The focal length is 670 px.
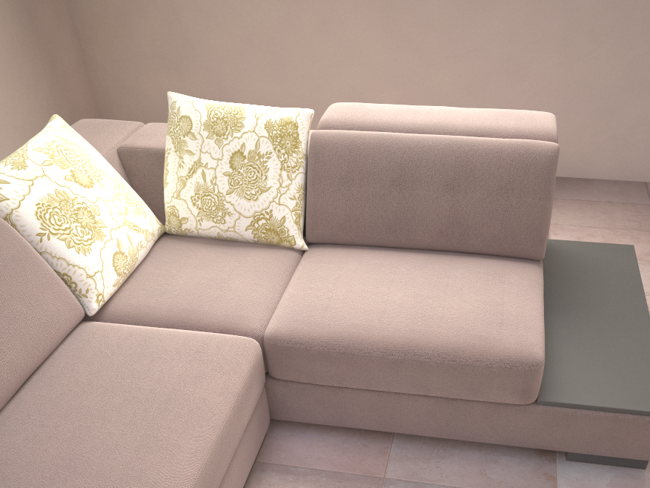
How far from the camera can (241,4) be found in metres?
3.77

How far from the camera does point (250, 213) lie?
2.30 m

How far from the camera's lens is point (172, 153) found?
7.89 ft

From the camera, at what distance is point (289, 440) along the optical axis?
2.04 meters

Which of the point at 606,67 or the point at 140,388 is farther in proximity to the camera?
the point at 606,67

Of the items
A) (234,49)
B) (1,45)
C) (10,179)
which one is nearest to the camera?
(10,179)

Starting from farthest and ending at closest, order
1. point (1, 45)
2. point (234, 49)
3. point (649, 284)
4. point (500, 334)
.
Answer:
point (234, 49)
point (1, 45)
point (649, 284)
point (500, 334)

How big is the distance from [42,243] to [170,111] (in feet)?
2.29

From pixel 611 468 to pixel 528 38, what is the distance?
228cm

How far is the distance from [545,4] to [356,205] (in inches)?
68.8

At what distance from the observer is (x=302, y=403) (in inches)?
78.2

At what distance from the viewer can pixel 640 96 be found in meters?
3.49

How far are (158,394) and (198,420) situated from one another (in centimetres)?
14

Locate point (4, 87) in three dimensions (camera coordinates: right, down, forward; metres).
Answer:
(-1.44, -0.67, 3.47)

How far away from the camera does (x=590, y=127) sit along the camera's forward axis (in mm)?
3602

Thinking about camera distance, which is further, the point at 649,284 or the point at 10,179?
the point at 649,284

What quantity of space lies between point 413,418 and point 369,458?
0.19 metres

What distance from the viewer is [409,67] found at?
12.1ft

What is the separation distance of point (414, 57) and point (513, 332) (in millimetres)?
2155

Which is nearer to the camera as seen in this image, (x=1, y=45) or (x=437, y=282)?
(x=437, y=282)

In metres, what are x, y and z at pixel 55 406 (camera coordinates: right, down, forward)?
(-0.66, 0.39, 1.63)

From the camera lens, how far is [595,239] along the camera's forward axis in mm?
3116

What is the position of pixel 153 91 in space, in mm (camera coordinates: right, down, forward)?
(-924, -784, 4090)
